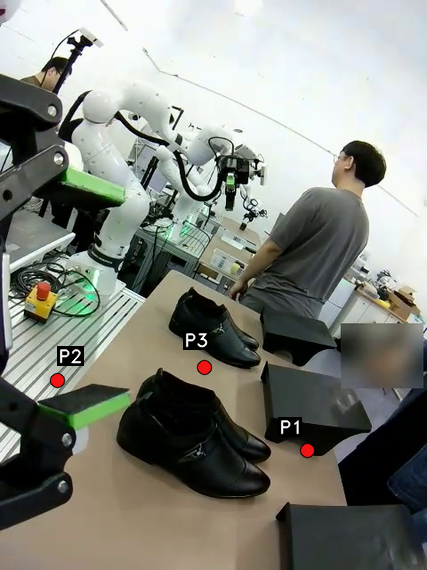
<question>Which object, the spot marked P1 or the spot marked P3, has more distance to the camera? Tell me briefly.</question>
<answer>The spot marked P3 is further.</answer>
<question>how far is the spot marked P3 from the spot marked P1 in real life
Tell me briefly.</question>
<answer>The distance is about 31.6 cm.</answer>
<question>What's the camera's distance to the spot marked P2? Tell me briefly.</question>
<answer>Around 66.7 cm.</answer>
